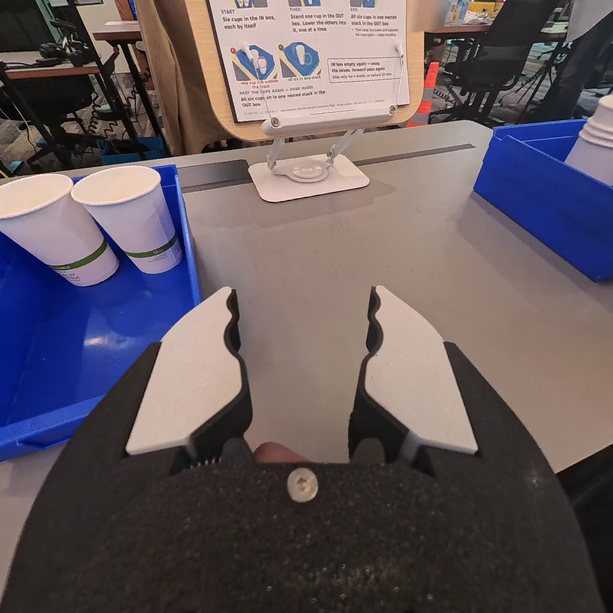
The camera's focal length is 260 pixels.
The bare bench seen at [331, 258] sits 37.9 cm from the camera.
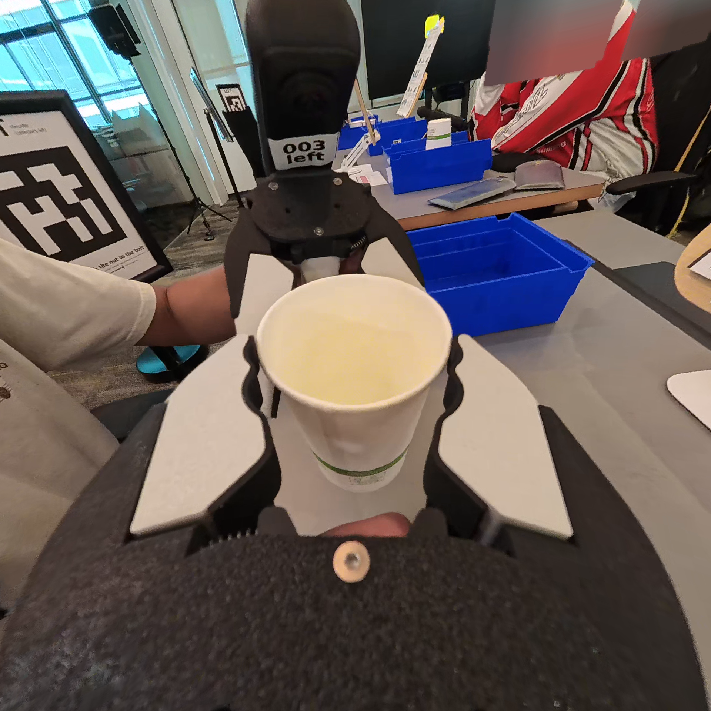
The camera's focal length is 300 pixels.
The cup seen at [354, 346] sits 17.5 cm from the camera.
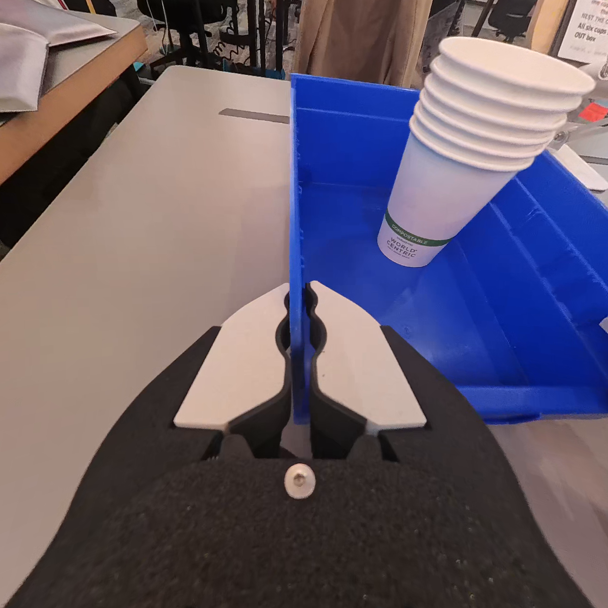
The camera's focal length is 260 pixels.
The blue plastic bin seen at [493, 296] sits 24.1 cm from the camera.
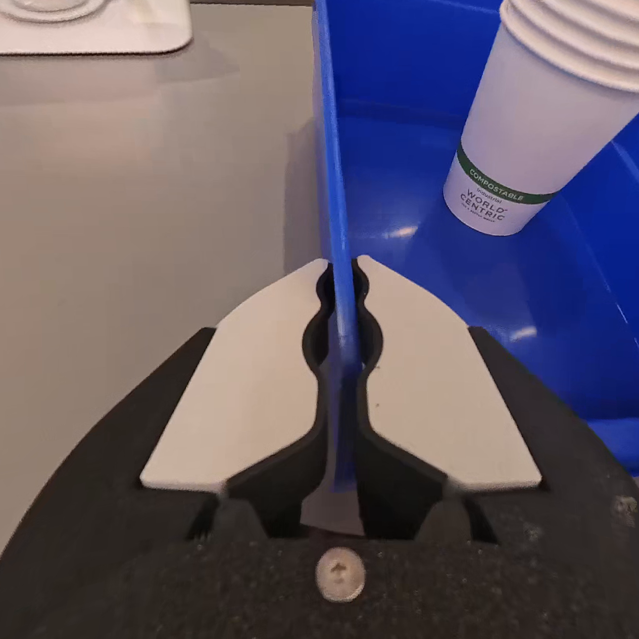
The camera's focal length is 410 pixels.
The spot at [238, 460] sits 6.9 cm from the camera.
